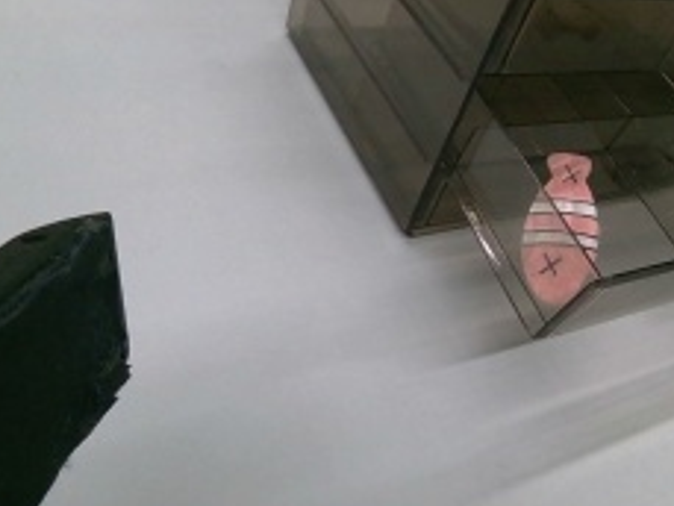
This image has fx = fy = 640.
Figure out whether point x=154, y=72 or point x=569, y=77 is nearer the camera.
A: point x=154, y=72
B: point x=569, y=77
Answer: B
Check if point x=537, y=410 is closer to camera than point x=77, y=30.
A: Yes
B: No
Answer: A
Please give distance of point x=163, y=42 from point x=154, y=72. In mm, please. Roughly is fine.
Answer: 22 mm
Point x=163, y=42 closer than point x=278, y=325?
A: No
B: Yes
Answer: A
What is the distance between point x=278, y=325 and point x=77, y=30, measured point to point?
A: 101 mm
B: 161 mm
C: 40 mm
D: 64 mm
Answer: B
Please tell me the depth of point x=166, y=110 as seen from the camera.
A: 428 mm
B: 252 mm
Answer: B
